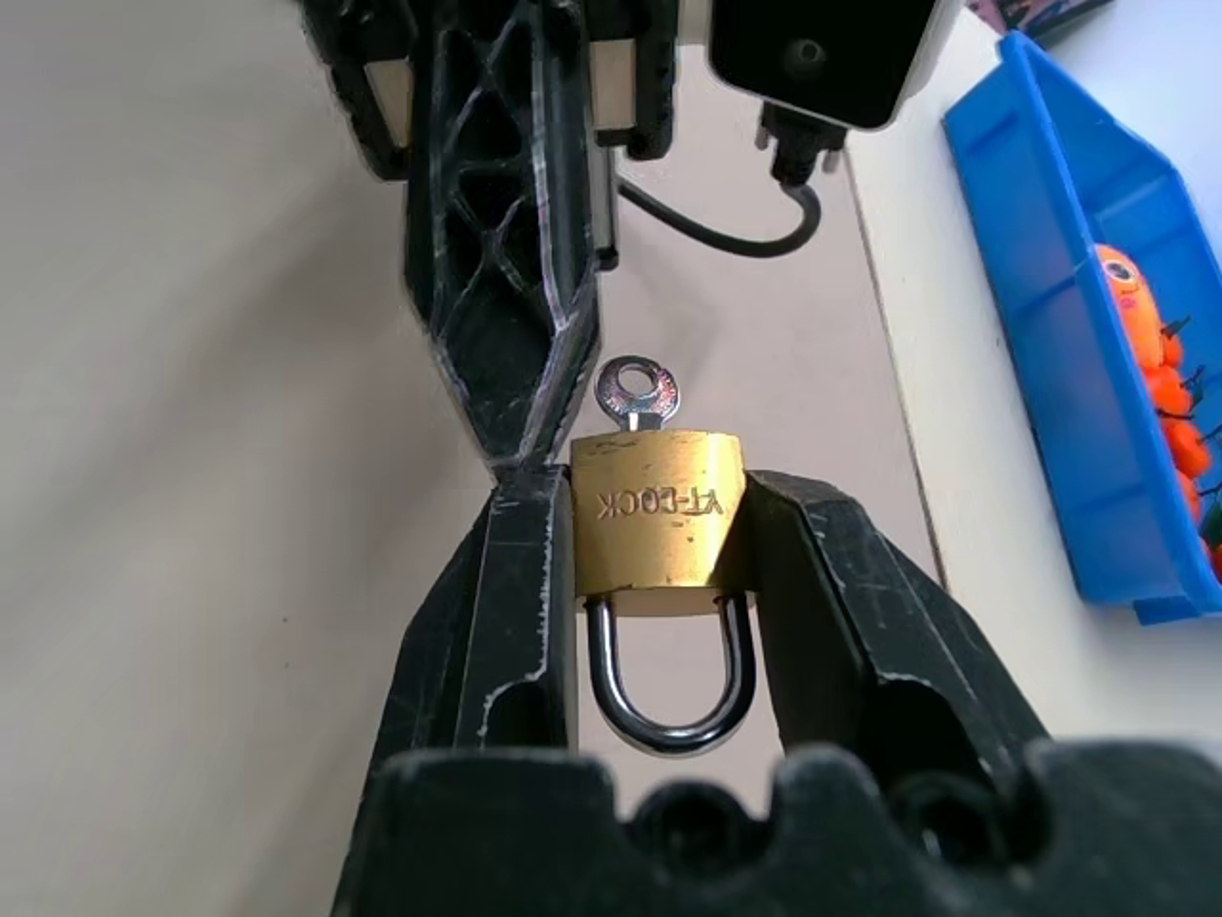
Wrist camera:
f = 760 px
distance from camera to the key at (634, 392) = 5 in
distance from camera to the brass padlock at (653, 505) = 4 in
